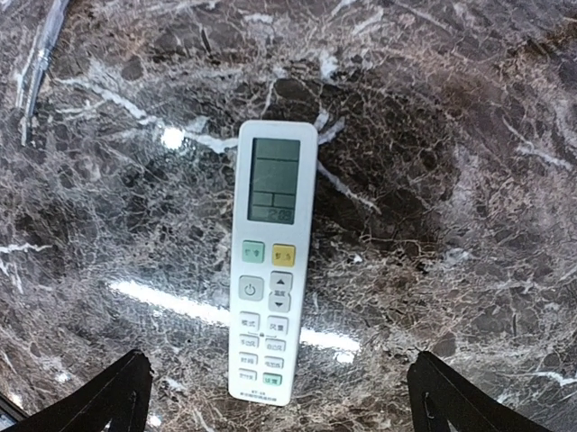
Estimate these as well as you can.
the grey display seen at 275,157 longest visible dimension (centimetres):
3.6
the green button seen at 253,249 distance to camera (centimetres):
13.9
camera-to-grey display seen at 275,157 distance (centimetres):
13.4
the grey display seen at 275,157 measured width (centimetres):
2.1
